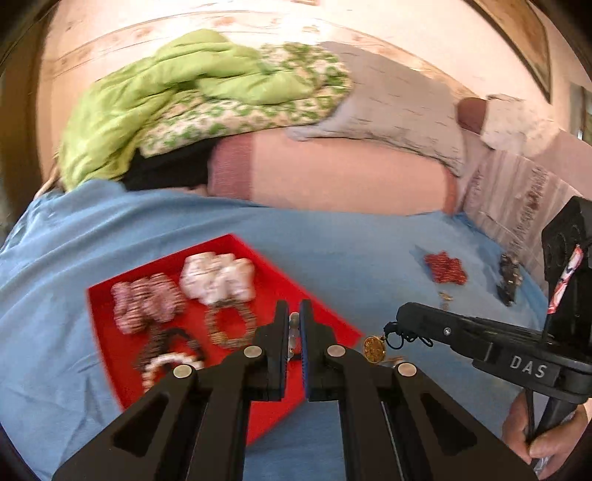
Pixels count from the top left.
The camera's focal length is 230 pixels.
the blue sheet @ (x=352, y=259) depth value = 39.1cm
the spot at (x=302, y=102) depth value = 46.6cm
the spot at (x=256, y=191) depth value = 52.3cm
